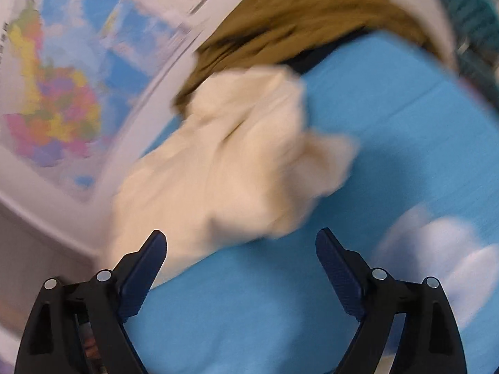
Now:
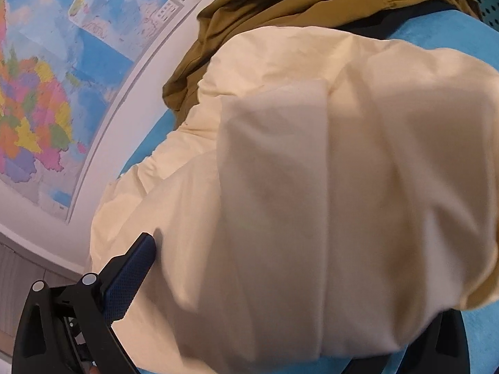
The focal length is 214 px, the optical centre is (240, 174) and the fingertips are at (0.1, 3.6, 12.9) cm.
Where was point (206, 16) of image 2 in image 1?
[200, 52]
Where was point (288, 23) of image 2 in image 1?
[246, 62]
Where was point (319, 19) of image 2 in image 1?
[267, 57]
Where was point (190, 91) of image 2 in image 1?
[189, 105]
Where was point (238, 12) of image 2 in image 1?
[221, 50]
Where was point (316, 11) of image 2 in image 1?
[265, 52]
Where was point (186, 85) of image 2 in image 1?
[185, 101]
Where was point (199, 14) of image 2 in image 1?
[196, 50]
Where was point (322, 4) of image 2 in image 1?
[269, 47]
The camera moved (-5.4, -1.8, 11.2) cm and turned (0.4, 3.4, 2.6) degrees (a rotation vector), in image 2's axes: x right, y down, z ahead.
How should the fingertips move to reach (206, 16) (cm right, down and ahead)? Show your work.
Match in image 1: (200, 52)
Lens distortion: too large to triangulate
Depth by eye ≈ 18.6 cm
Right of the camera ≈ -3.7 cm
Down from the camera ≈ -17.6 cm
Offset = (right, down, depth) − fingertips = (-3.7, -17.6, 18.6) − (0.1, 3.6, 12.9) = (-3.8, -21.2, 5.7) cm
Is that point where the fingertips would close? no
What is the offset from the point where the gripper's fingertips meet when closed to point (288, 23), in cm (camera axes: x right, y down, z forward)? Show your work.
Match in image 1: (246, 62)
Lens distortion: too large to triangulate
Depth by eye ≈ 14.2 cm
Right of the camera ≈ 4.0 cm
Down from the camera ≈ -12.7 cm
Offset = (right, down, depth) − fingertips = (4.0, -12.7, 14.2) − (0.1, 3.6, 12.9) = (3.9, -16.3, 1.3) cm
Is that point where the fingertips would close? no
